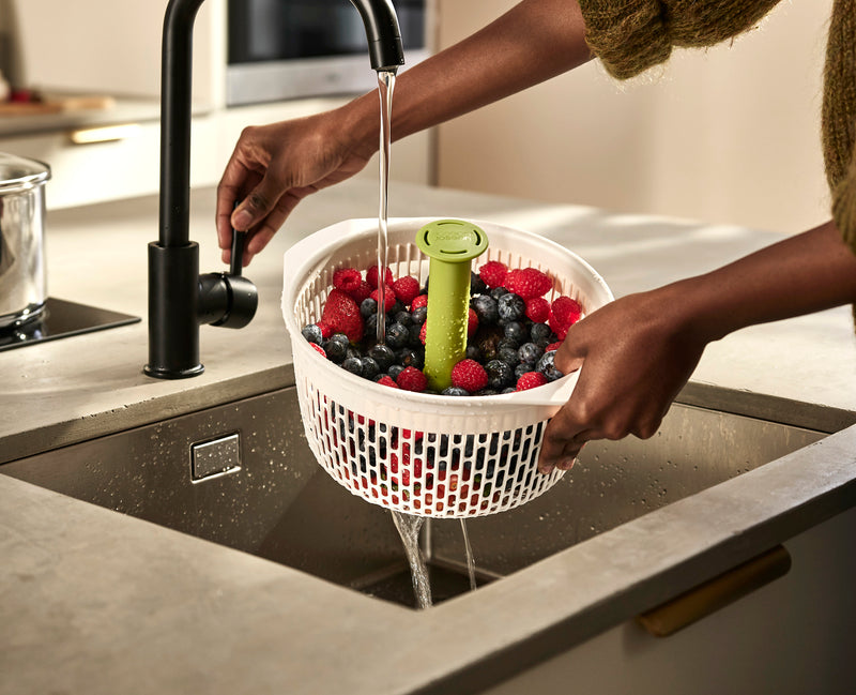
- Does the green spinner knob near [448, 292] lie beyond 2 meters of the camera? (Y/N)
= N
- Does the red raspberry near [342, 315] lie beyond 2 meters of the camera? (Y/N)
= N
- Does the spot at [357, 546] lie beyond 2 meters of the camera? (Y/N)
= N
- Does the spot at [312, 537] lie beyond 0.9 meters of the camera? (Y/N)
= Y
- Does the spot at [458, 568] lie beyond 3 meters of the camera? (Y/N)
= N
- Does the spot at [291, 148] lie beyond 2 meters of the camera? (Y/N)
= N
